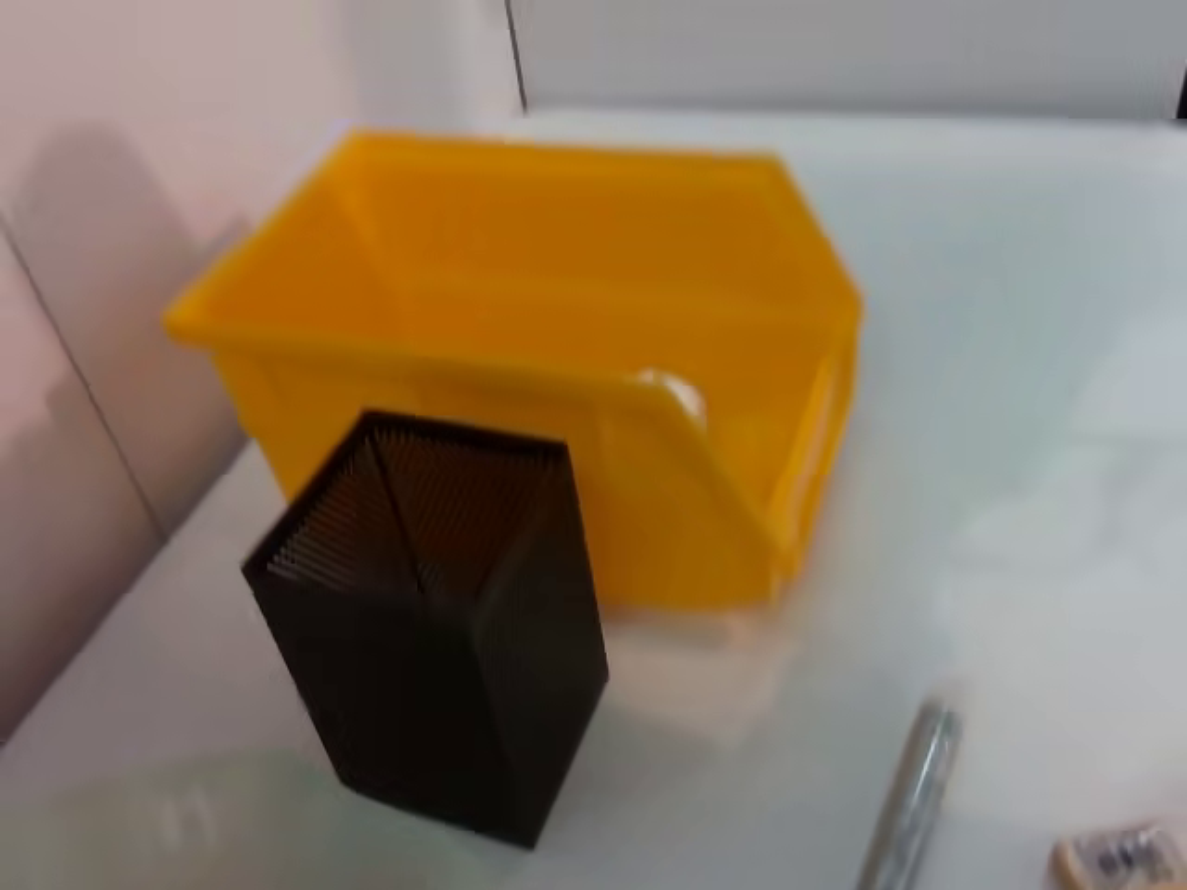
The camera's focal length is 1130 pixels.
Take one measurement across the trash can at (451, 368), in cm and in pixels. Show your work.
Actual span ≈ 24.3 cm
Endpoints: (210, 354), (852, 392)
Span in the image = √((852 - 210)² + (392 - 354)²) = 643 px
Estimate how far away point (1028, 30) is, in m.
0.644
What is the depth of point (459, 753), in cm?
33.4
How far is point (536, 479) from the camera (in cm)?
34.3
